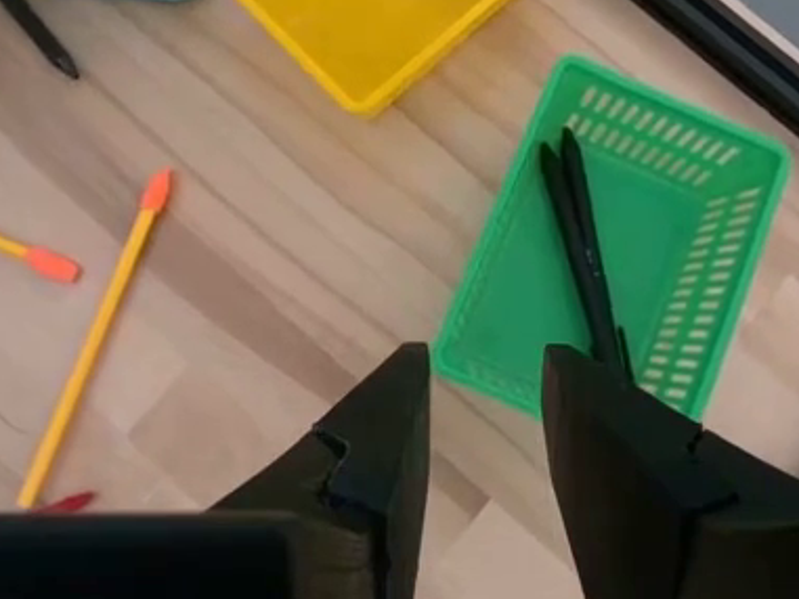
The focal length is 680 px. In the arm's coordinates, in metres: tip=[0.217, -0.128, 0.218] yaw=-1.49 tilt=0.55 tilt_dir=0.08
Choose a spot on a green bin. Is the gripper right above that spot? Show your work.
Green bin: at (718, 237)
Spot straight below the gripper: (451, 383)
Offset right in the image: about 0.129 m
Offset up in the image: about 0.070 m
Image right, in the arm's axes = (cos(yaw), sin(yaw)) = (cos(-1.49), sin(-1.49)) = (0.081, -0.997)
Image up, in the arm's axes = (-sin(yaw), cos(yaw)) = (0.997, 0.081)
Move = offset right * image right + offset up * image up = 0.129 * (0.081, -0.997) + 0.070 * (0.997, 0.081) = (0.080, -0.123) m
Goal = tip + move = (0.217, -0.128) + (0.080, -0.123) = (0.297, -0.251) m
Length of the move = sqrt(0.080^2 + (-0.123)^2) = 0.147 m
Lined up (within 0.02 m)? 0.147 >= 0.02, so no
